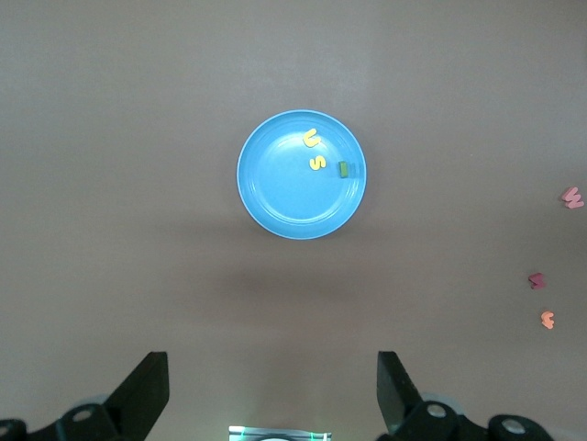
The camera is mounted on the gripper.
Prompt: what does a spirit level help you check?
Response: whether a surface is level

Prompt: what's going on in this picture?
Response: a robot gripper is over a plain grey-brown surface with a blue plate holding a few small colourful letter-like pieces, and more pieces lie off to the right.

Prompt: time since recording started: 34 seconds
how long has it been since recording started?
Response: it's been 34 seconds.

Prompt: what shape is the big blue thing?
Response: it's round.

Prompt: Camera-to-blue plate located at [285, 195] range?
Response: 56.3 cm

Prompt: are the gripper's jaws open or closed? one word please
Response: open

